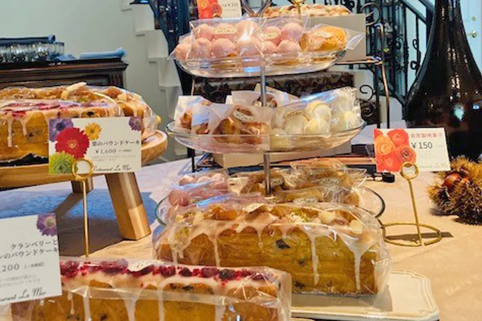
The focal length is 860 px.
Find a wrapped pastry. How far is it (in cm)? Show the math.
Position in the image: (285, 244)
Endpoints: (164, 230), (388, 257)
Size in pixels = sqrt((388 - 164)^2 + (257 - 230)^2) = 226 px
True size ≈ 19.5 cm
Depth = focal length * true size / size in pixels = 860 * 19.5 / 226 = 74.2 cm
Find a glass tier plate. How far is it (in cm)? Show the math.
Position in the image: (365, 204)
Endpoints: (155, 213), (384, 201)
Size in pixels = sqrt((384 - 155)^2 + (213 - 201)^2) = 229 px
True size ≈ 23.3 cm
Depth = focal length * true size / size in pixels = 860 * 23.3 / 229 = 87.5 cm
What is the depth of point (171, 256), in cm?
75.6
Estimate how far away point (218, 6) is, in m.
1.070
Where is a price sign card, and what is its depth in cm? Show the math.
Position in the image: (95, 144)
Endpoints: (48, 145), (141, 143)
Size in pixels = sqrt((141 - 48)^2 + (145 - 143)^2) = 93 px
True size ≈ 8.7 cm
Depth = focal length * true size / size in pixels = 860 * 8.7 / 93 = 80.5 cm
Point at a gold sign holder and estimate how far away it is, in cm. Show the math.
Position in the image: (84, 194)
Endpoints: (81, 158), (87, 256)
Size in pixels = sqrt((87 - 81)^2 + (256 - 158)^2) = 98 px
True size ≈ 9.2 cm
Depth = focal length * true size / size in pixels = 860 * 9.2 / 98 = 80.7 cm
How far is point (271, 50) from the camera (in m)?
0.842
